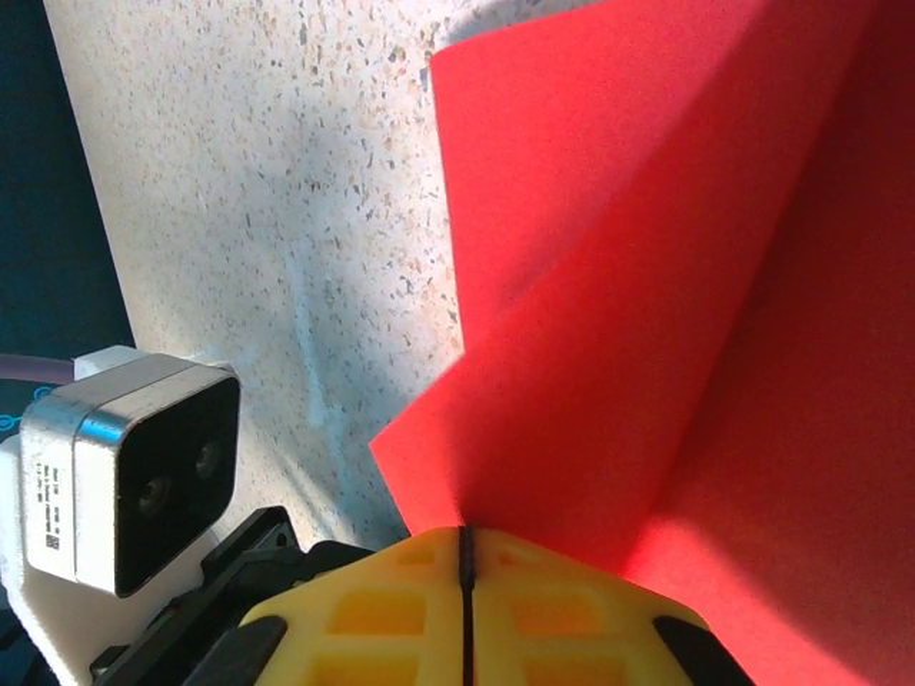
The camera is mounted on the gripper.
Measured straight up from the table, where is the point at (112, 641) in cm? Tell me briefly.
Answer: Relative to the table, the height of the point at (112, 641) is 8 cm.
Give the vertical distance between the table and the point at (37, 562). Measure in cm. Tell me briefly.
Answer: Measured up from the table, the point at (37, 562) is at 9 cm.
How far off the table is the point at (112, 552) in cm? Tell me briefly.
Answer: Relative to the table, the height of the point at (112, 552) is 7 cm.
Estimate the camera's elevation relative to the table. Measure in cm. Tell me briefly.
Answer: The camera is 7 cm above the table.
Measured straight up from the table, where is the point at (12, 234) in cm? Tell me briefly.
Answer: Measured up from the table, the point at (12, 234) is at 7 cm.
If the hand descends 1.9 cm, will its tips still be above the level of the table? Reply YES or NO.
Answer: YES
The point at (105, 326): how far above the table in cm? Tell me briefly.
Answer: Relative to the table, the height of the point at (105, 326) is 2 cm.
